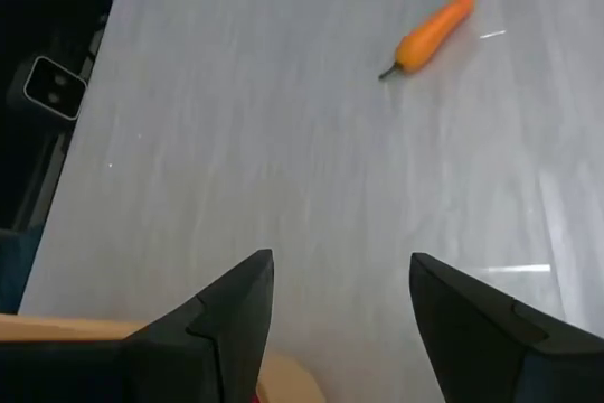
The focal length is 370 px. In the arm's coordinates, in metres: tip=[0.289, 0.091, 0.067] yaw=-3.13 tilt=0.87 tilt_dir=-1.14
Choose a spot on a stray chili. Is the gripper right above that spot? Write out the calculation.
Stray chili: pixel (433, 35)
Where the gripper would land: (399, 299)
Error right in the image: about 0.035 m
Error up in the image: about 0.134 m
Image right, in the arm's axes = (cos(yaw), sin(yaw)) = (cos(-3.13), sin(-3.13)) = (-1.000, -0.012)
Image up, in the arm's axes = (-sin(yaw), cos(yaw)) = (0.012, -1.000)
Move = error right * image right + error up * image up = 0.035 * (-1.000, -0.012) + 0.134 * (0.012, -1.000) = (-0.033, -0.134) m
Goal = tip + move = (0.289, 0.091) + (-0.033, -0.134) = (0.256, -0.043) m
Distance to move = sqrt((-0.033)^2 + (-0.134)^2) = 0.138 m
Lined up (within 0.02 m)? 0.138 >= 0.02, so no
